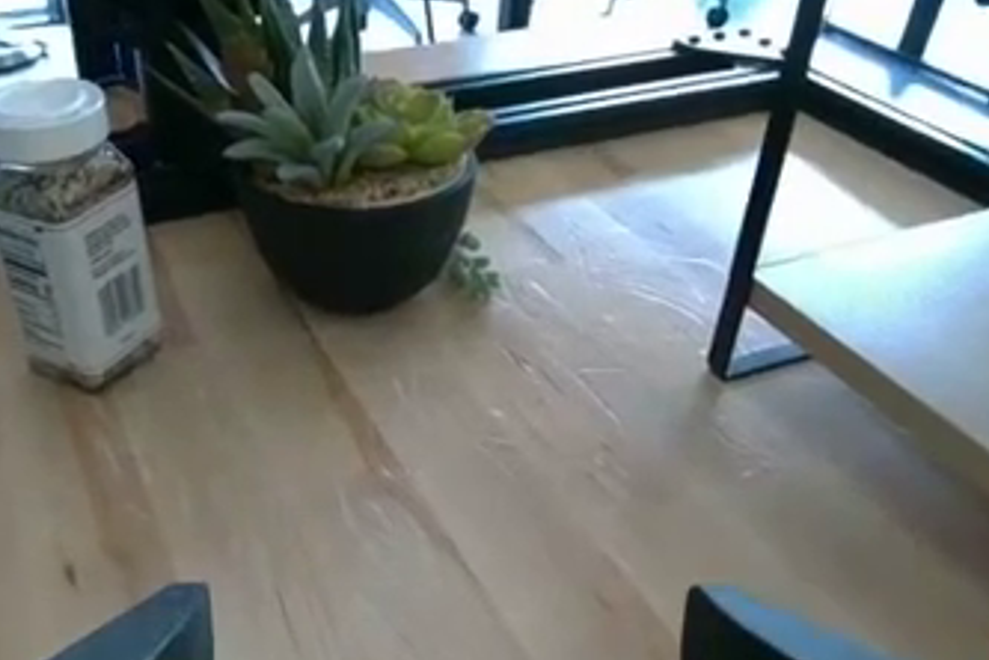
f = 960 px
the potted plant at pixel (354, 144) lateral offset	left: 14 millimetres
offset to the white lid at pixel (37, 117), gripper frame	left: 117 millimetres / up: 50 millimetres / forward: 235 millimetres
viewer distance to the white-lidded spice jar at pixel (57, 188)	323 millimetres
